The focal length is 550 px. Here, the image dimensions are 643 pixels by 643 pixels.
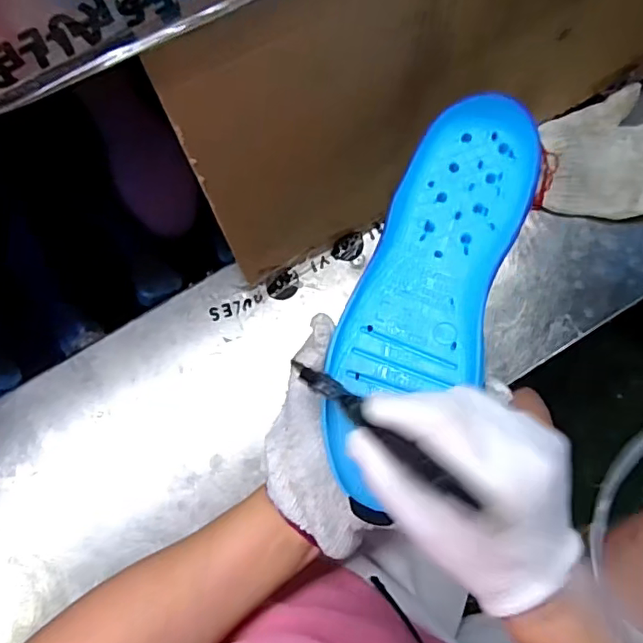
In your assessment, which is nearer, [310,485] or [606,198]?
[310,485]

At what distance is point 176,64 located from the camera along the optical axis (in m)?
0.254

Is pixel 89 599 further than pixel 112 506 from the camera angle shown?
No

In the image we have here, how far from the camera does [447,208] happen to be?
0.350m

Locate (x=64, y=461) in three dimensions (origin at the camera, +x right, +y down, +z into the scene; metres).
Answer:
(-0.235, 0.129, 0.505)

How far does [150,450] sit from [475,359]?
325 mm

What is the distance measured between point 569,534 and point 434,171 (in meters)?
0.223

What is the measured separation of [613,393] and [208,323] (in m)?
0.966

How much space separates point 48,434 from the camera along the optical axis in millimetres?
505

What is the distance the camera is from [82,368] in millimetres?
514

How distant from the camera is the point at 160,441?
51.1 cm

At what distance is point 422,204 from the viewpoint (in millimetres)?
352

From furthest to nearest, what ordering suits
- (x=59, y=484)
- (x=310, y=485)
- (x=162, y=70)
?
(x=59, y=484) → (x=310, y=485) → (x=162, y=70)

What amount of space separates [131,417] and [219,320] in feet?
0.396

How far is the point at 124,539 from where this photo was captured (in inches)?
19.57

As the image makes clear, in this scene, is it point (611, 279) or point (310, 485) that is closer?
point (310, 485)

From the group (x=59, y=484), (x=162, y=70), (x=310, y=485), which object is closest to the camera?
(x=162, y=70)

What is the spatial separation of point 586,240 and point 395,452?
0.397m

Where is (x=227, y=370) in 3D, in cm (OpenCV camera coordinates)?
(-8.9, 4.6, 52.1)

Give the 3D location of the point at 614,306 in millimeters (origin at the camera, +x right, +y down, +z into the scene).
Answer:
(283, -15, 531)

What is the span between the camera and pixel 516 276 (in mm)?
535

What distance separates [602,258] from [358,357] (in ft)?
1.096

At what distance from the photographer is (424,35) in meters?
0.326
